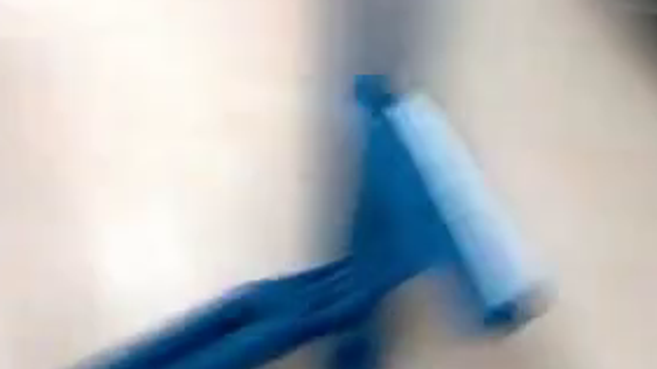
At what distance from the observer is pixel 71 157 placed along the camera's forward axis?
0.133 meters

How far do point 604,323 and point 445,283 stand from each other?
24 millimetres

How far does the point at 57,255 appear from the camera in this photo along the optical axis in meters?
0.124

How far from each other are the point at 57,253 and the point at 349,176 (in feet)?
0.148

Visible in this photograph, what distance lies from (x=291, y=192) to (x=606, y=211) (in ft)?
0.161

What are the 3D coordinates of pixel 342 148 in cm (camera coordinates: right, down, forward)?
(0.3, -0.6, 12.5)

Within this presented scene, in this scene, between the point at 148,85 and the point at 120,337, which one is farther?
the point at 148,85

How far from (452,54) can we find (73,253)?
68 millimetres

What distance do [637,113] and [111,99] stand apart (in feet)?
0.285

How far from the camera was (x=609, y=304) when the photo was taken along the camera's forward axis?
104 mm

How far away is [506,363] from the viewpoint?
0.103 metres

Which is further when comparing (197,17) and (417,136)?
(197,17)

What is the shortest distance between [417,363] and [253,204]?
3.6cm

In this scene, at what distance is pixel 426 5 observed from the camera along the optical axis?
5.40 inches

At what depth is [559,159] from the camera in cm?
11.7

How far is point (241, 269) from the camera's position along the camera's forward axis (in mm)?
117

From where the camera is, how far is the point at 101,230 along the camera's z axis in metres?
0.125

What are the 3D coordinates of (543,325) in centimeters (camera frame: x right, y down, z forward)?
(3.1, 2.0, 10.5)

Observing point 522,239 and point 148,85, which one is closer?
point 522,239

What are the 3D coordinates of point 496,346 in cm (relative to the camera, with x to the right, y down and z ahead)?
(2.4, 2.3, 10.4)

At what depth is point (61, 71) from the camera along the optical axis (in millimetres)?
142
